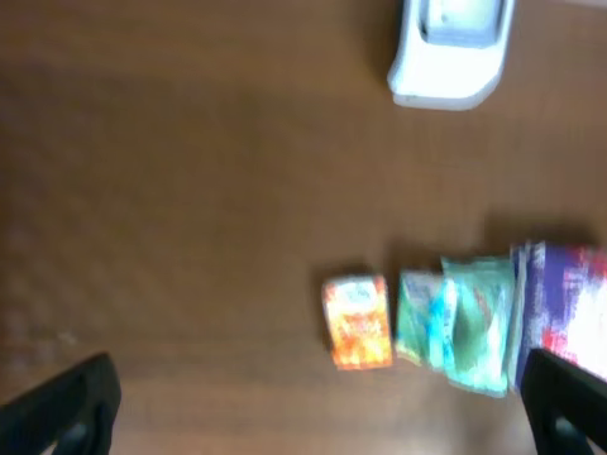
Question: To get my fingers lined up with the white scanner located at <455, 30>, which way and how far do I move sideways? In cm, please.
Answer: 10.9 centimetres to the right

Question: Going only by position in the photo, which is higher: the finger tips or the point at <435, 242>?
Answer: the point at <435, 242>

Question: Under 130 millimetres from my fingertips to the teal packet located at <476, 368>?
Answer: no

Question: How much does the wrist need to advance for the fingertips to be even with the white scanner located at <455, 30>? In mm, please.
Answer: around 310 millimetres

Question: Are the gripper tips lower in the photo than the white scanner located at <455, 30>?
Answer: yes

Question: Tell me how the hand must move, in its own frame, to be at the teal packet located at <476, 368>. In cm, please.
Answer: 13.4 centimetres to the right; 19.7 centimetres down; 20.0 centimetres forward

